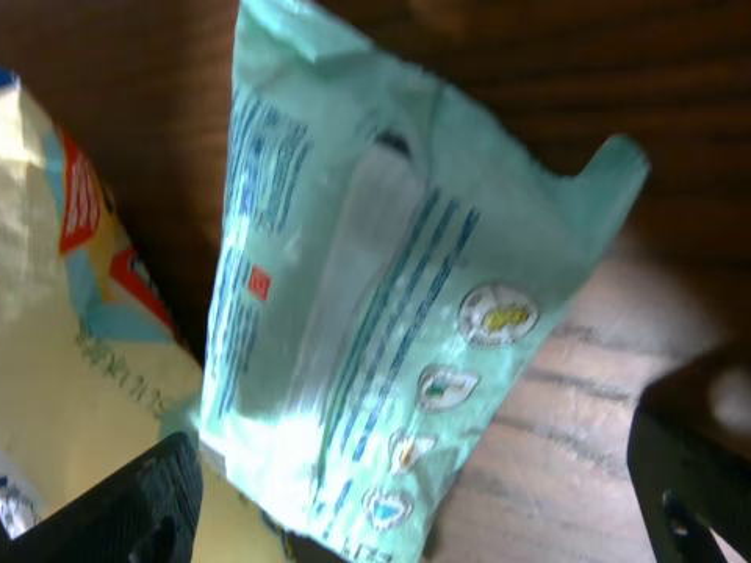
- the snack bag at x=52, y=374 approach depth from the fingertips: 4 centimetres
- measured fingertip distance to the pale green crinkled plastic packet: 4 centimetres
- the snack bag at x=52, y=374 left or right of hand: left
